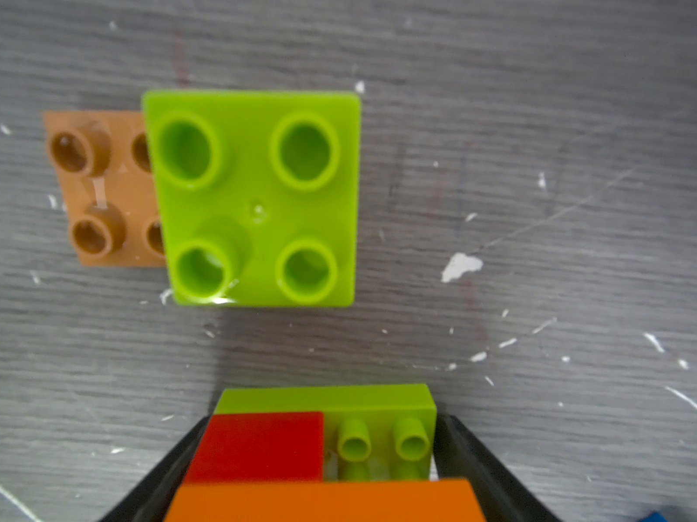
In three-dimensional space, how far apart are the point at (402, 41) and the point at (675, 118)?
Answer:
approximately 65mm
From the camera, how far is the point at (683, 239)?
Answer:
approximately 79mm
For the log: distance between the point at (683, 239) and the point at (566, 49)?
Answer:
approximately 56mm
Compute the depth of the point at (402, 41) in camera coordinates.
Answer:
approximately 64mm
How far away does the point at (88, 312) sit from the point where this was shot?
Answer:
approximately 80mm
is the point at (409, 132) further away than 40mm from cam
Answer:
yes
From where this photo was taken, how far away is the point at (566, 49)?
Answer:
approximately 65mm
